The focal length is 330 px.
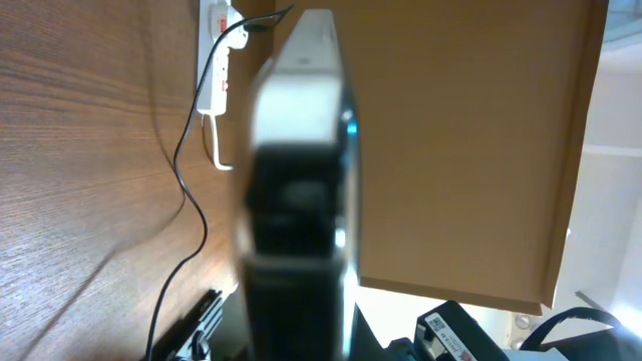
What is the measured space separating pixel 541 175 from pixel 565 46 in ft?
1.037

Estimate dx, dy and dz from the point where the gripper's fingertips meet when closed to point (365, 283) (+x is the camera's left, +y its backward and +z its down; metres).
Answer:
(-0.121, -0.803, 0.248)

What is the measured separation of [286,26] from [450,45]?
42.9 centimetres

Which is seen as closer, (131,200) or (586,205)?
(131,200)

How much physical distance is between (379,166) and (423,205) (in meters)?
0.154

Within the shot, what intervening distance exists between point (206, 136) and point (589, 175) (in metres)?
2.490

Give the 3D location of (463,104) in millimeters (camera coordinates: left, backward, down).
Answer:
(-357, -816, -192)

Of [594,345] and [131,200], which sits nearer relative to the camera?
[594,345]

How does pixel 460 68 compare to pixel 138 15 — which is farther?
pixel 460 68

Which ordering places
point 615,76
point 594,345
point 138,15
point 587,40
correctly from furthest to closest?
point 615,76, point 587,40, point 138,15, point 594,345

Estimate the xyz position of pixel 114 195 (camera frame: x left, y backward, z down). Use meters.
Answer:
(0.213, -0.333, 0.014)

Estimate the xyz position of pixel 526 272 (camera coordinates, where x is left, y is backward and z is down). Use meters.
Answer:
(-0.533, -0.844, 0.238)

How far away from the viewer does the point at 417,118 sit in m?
0.833

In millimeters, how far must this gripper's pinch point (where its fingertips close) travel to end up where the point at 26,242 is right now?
269

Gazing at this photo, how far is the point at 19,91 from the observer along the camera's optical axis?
0.754ft

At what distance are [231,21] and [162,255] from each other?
334 millimetres

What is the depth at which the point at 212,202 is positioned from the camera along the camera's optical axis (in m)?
0.576

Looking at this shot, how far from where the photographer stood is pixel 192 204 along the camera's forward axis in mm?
503

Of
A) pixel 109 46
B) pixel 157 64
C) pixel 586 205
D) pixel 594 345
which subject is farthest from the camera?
pixel 586 205

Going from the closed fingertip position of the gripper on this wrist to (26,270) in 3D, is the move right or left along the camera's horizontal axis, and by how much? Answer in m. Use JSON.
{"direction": "left", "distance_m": 0.225}

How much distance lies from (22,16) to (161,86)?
167mm

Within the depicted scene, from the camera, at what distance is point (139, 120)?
1.185 ft

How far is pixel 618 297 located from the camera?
2160mm

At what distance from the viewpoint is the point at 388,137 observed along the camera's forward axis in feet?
2.779

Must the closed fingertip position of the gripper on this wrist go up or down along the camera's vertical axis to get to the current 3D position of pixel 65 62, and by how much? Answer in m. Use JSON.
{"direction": "up", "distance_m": 0.131}

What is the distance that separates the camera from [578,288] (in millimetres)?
2193

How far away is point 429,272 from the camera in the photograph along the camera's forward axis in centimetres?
88.4
